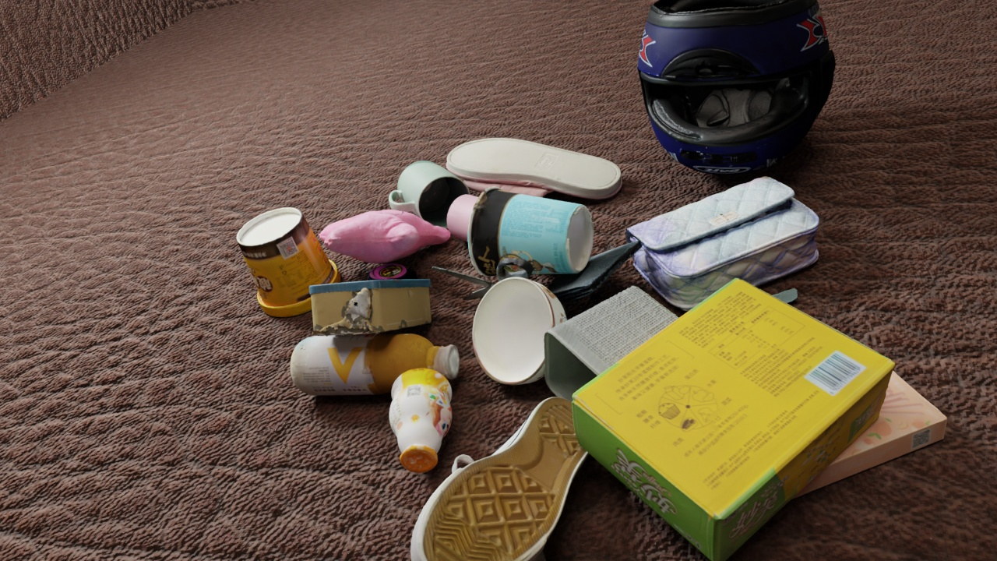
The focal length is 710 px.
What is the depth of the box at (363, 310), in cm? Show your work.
Edge pixels: (311, 309), (430, 304)
Real size parallel to the image plane ≈ 13.9 cm
Apparent size = √((430 - 311)² + (309 - 304)²) = 119 px
Depth = focal length · real size / apparent size = 710 · 13.9 / 119 = 82.9 cm
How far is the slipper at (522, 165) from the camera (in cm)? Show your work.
Edge pixels: (446, 160), (621, 175)
Real size parallel to the image plane ≈ 26.6 cm
Apparent size = √((621 - 446)² + (175 - 160)²) = 176 px
Depth = focal length · real size / apparent size = 710 · 26.6 / 176 = 107.3 cm
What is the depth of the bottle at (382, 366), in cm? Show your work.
Edge pixels: (289, 366), (459, 362)
Real size parallel to the image plane ≈ 18.9 cm
Apparent size = √((459 - 289)² + (366 - 362)²) = 170 px
Depth = focal length · real size / apparent size = 710 · 18.9 / 170 = 78.9 cm
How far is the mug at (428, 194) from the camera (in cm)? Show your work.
Edge pixels: (389, 194), (446, 225)
Real size parallel to the image plane ≈ 9.8 cm
Apparent size = √((446 - 389)² + (225 - 194)²) = 65 px
Depth = focal length · real size / apparent size = 710 · 9.8 / 65 = 107.0 cm
